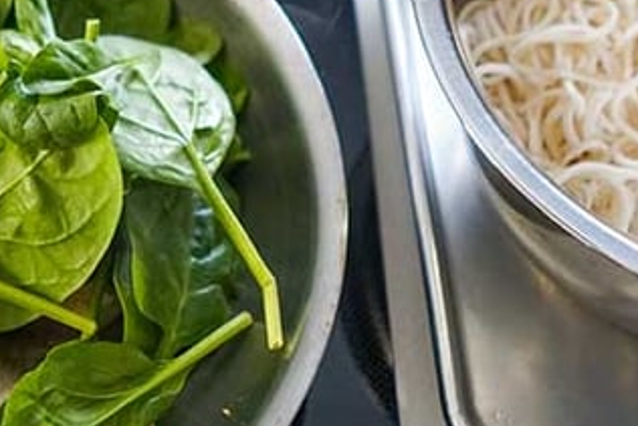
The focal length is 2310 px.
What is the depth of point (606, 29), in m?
0.74
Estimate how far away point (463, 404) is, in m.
0.70
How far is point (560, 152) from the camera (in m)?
0.73
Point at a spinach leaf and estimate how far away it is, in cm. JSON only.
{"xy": [184, 142], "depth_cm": 65.5}
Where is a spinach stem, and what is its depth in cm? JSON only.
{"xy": [21, 297], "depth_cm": 65.7}
